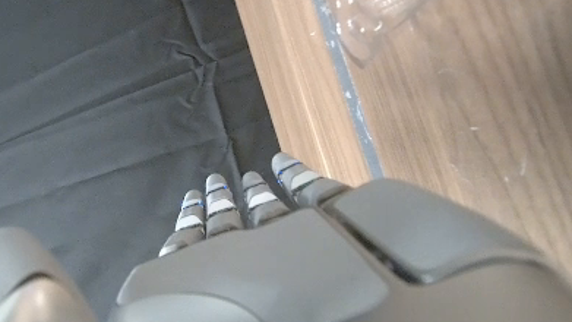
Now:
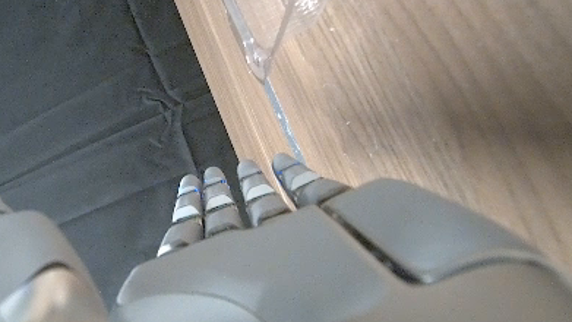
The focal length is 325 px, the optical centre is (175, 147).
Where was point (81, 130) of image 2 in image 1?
[104, 83]
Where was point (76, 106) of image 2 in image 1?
[100, 55]
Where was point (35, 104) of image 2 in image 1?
[57, 50]
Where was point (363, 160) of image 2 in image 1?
[485, 180]
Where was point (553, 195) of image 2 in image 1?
out of view
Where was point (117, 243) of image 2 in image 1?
[139, 206]
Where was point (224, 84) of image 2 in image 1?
[271, 43]
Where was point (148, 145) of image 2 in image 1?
[176, 105]
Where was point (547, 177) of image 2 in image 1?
out of view
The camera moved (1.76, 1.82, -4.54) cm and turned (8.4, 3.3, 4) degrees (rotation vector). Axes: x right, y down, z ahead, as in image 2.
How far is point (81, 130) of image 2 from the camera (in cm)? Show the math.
In image 1: (104, 83)
Lens distortion: small
Without the rotation = (104, 83) rotated by (-8.4, -3.3, -4) degrees = (83, 137)
Parallax in y = 137 - 130 = 7 px, too small to triangulate
Depth by eye ≈ 59.1 cm
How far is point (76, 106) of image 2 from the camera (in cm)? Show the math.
In image 1: (100, 55)
Lens distortion: small, but non-square pixels can throw off triangulation
Depth by eye ≈ 60.2 cm
